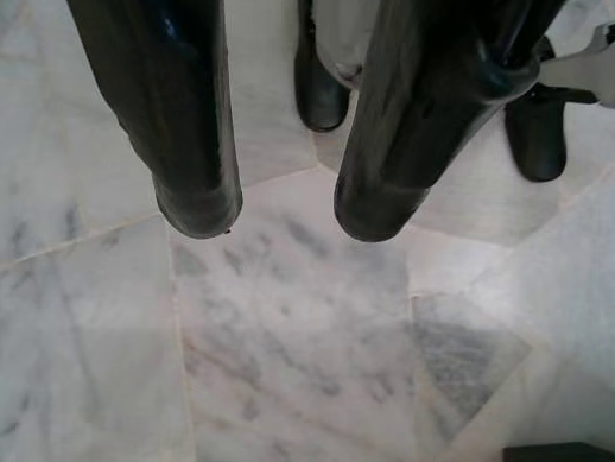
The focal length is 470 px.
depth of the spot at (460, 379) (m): 0.67
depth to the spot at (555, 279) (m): 0.67
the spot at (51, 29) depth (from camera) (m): 0.60
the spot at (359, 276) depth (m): 0.65
